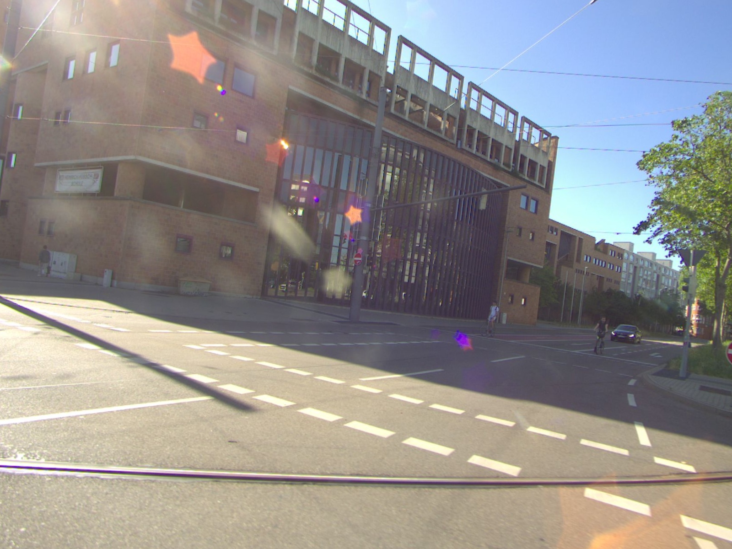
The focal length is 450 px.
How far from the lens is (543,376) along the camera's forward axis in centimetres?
1086

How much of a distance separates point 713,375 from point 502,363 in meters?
9.03

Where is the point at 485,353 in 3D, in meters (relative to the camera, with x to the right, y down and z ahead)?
(3.91, 2.49, 14.54)

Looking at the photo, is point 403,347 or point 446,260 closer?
point 403,347

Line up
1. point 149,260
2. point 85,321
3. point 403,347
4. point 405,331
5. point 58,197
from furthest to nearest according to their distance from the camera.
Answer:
point 58,197 → point 149,260 → point 405,331 → point 403,347 → point 85,321

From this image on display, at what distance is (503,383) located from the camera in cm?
950

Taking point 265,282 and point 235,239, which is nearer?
point 235,239

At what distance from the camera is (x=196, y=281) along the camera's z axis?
24.4 m

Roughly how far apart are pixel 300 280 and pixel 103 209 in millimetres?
11360

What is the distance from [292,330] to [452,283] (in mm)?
20745

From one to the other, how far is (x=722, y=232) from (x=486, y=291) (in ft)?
61.9

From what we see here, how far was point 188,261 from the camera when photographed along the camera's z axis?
83.4 ft

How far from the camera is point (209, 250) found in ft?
85.6

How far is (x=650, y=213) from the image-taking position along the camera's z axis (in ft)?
104

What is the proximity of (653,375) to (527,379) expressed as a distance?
6.23 metres

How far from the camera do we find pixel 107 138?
1002 inches

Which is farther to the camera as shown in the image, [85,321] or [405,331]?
[405,331]

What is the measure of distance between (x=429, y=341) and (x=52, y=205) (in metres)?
25.1

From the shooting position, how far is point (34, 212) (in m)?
29.9

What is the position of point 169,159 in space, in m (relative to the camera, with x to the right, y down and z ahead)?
(-10.38, -5.85, 24.63)

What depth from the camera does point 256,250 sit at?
2784 centimetres

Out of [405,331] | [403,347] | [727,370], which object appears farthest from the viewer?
[405,331]

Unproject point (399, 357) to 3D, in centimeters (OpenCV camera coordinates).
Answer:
(87, 206, 1148)
